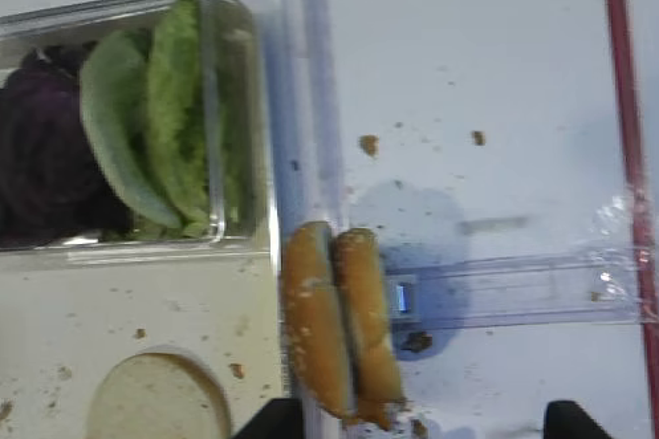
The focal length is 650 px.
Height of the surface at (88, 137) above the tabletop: 4.6 cm
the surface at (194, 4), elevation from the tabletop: 4.9 cm
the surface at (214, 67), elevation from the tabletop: 3.7 cm
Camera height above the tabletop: 34.8 cm
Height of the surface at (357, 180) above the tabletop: 0.0 cm
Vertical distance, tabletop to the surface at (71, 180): 4.1 cm
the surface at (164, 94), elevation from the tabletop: 4.8 cm
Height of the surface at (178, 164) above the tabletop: 3.6 cm
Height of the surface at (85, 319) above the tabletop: 0.0 cm
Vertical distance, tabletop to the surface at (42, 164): 4.2 cm
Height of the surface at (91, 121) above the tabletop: 5.4 cm
